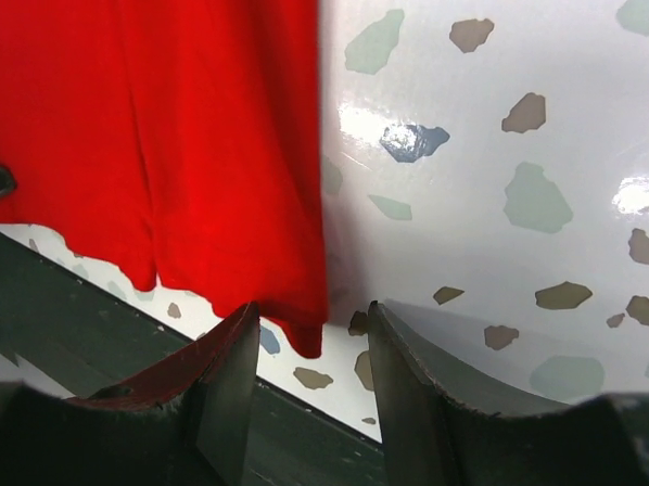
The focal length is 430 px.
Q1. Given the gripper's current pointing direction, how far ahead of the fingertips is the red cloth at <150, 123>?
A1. Close to 6.8 cm.

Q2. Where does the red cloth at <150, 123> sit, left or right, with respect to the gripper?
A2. Looks like left.

